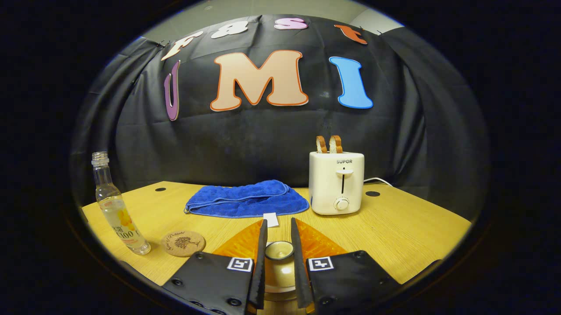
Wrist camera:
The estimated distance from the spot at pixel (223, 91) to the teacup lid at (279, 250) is 0.637 metres.
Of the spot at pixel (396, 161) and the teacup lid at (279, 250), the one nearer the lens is the teacup lid at (279, 250).
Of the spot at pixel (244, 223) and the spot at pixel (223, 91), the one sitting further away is the spot at pixel (223, 91).
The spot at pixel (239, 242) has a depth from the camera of 0.091 metres.
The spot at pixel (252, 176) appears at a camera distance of 0.570 metres.
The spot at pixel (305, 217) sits 0.304 metres from the camera.
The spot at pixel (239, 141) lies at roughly 0.537 metres from the camera.
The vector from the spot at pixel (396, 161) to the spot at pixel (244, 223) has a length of 0.705 metres.
